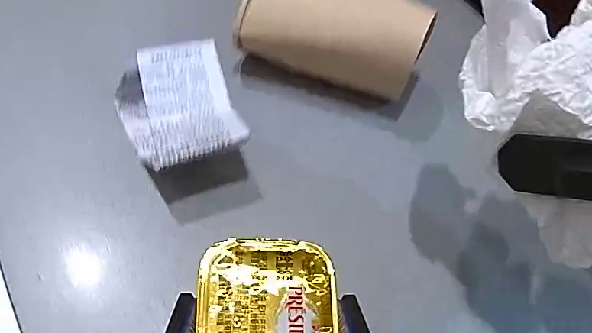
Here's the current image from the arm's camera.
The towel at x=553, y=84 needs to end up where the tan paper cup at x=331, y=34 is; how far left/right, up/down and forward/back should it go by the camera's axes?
Left 0.054 meters; up 0.043 meters; forward 0.093 meters.
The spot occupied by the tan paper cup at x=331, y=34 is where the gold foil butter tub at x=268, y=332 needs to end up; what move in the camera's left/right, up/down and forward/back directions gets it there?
Right 0.030 meters; up 0.109 meters; forward 0.100 meters.
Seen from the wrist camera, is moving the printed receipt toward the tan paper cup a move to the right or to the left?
Right.
